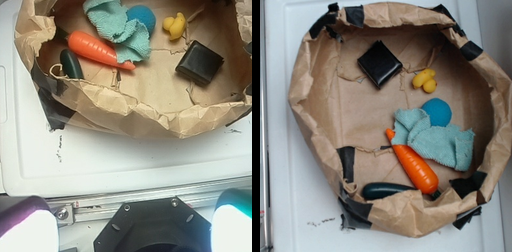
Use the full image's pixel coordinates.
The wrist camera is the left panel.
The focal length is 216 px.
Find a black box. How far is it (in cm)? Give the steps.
Pixel: (200, 63)
Edges: (184, 54), (215, 74)
Size in pixels = sqrt((215 - 184)^2 + (74 - 54)^2) = 37 px
Actual size: about 4.9 cm
Distance from the camera = focal length * actual size / size in pixels = 216 * 4.9 / 37 = 28.6 cm
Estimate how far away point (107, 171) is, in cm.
28.8
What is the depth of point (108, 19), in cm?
27.6
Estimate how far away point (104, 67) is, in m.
0.303
